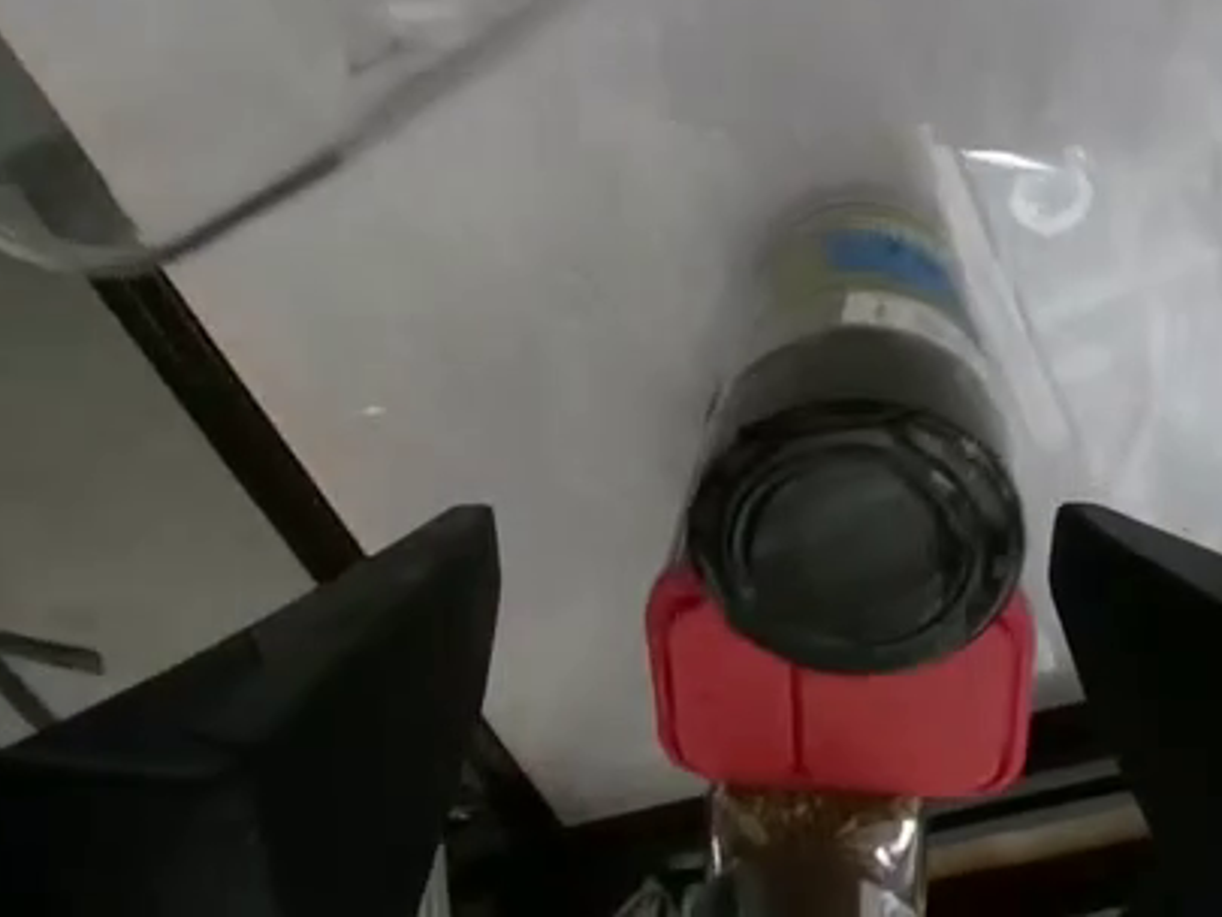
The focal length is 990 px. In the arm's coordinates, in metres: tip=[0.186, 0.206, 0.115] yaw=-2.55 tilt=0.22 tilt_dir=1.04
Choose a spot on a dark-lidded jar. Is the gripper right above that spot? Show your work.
Dark-lidded jar: at (858, 523)
Going straight down, the gripper lands at: (806, 463)
Error right in the image ≈ 0.007 m
Error up in the image ≈ -0.008 m
Image right, in the arm's axes = (cos(yaw), sin(yaw)) = (cos(-2.55), sin(-2.55)) = (-0.830, -0.558)
Image up, in the arm's axes = (-sin(yaw), cos(yaw)) = (0.558, -0.830)
Move = error right × image right + error up × image up = 0.007 × (-0.830, -0.558) + (-0.008) × (0.558, -0.830) = (-0.010, 0.003) m
Goal = tip + move = (0.186, 0.206) + (-0.010, 0.003) = (0.176, 0.209) m
Length of the move = √((-0.010)² + 0.003²) = 0.010 m
Lined up (within 0.02 m)? 0.010 < 0.02, so yes
